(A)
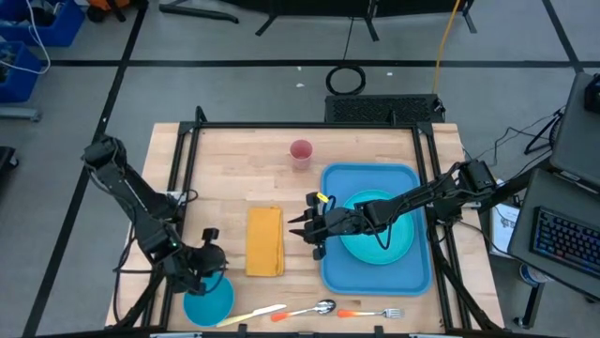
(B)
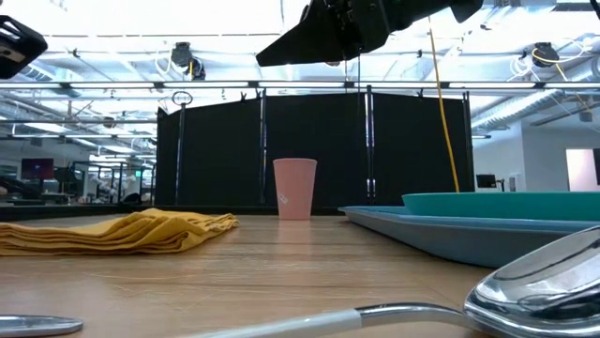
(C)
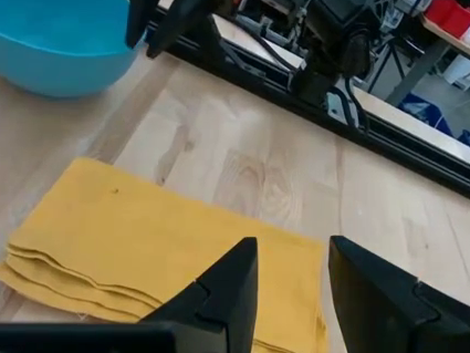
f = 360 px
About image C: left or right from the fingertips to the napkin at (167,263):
Left
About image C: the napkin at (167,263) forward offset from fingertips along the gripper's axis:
13 cm
